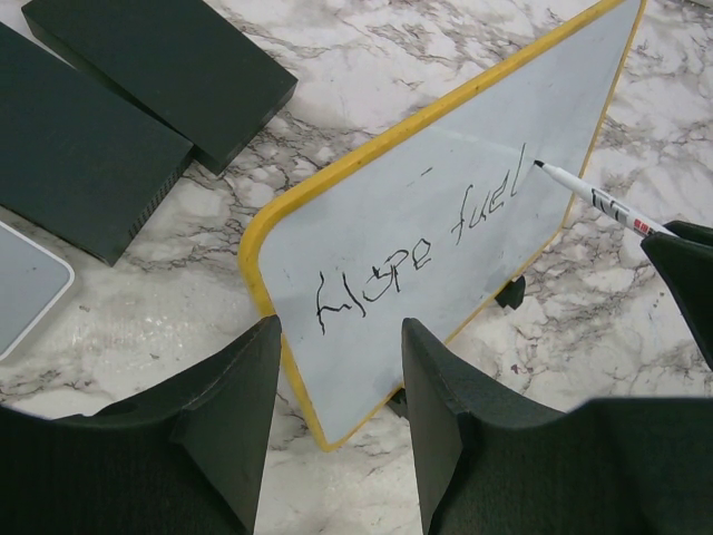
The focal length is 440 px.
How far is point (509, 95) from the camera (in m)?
0.209
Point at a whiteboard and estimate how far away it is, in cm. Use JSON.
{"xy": [414, 227], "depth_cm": 21.2}
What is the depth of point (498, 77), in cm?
19.5
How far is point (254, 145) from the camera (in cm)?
34.5
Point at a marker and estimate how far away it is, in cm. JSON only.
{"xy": [615, 208], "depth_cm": 24.9}
